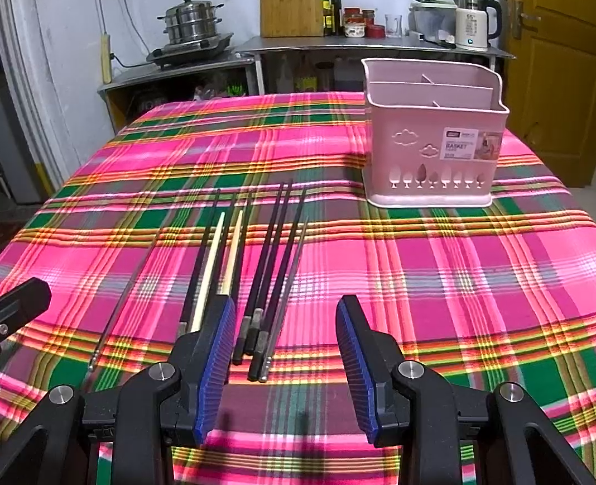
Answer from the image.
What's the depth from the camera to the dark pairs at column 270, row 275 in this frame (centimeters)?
The dark pairs at column 270, row 275 sits about 29.2 centimeters away.
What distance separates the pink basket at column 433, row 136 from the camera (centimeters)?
Its depth is about 30.1 centimeters.
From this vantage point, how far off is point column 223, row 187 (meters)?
Roughly 0.410 meters from the viewpoint.
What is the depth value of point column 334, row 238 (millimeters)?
Point column 334, row 238 sits about 321 millimeters away.
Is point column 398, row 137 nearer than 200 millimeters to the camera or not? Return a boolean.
false
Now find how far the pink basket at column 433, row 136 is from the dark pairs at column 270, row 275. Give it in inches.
I get 7.9 inches.
